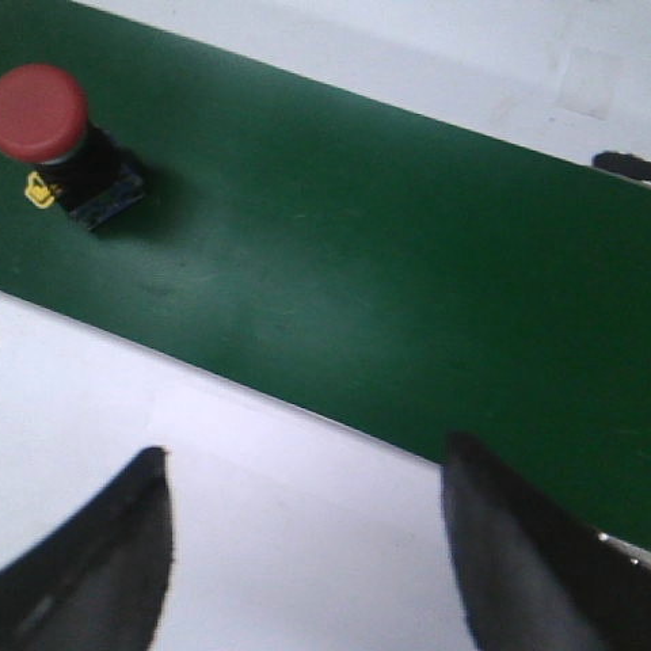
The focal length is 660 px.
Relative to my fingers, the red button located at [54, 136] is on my left.
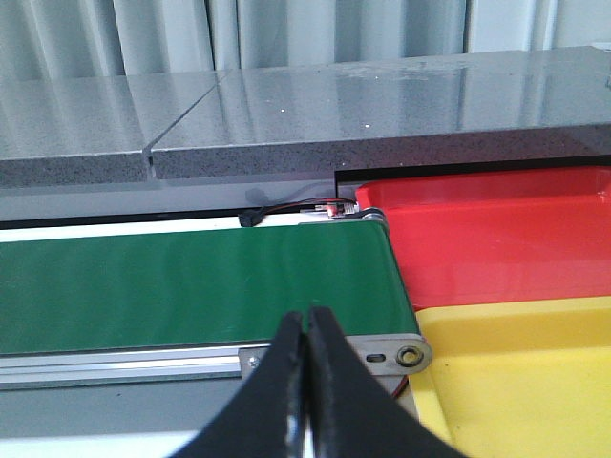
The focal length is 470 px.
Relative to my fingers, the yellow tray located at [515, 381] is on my right.
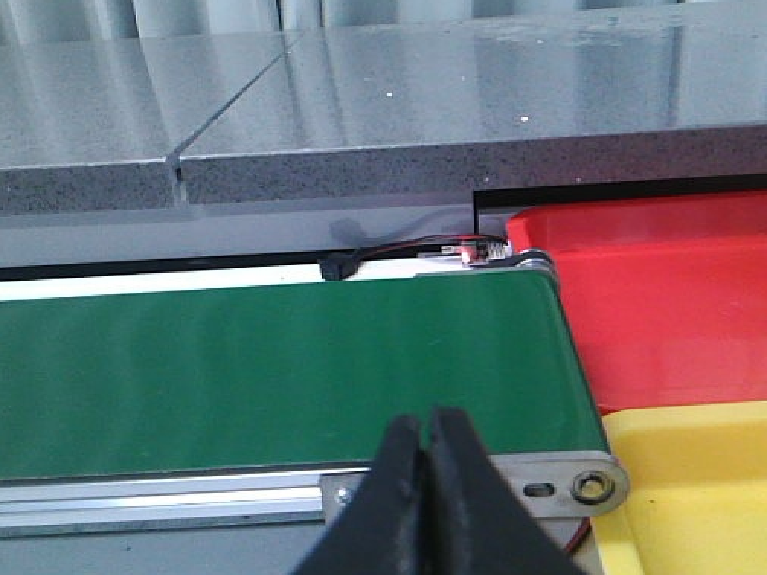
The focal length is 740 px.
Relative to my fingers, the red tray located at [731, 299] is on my right.
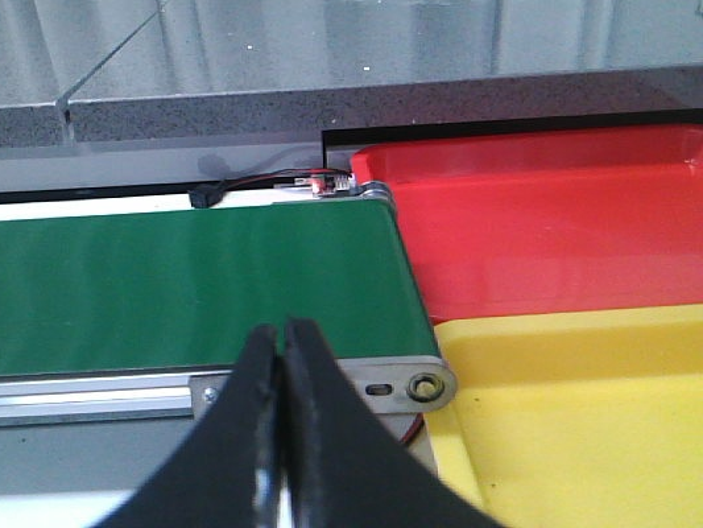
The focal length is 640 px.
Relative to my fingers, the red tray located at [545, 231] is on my right.
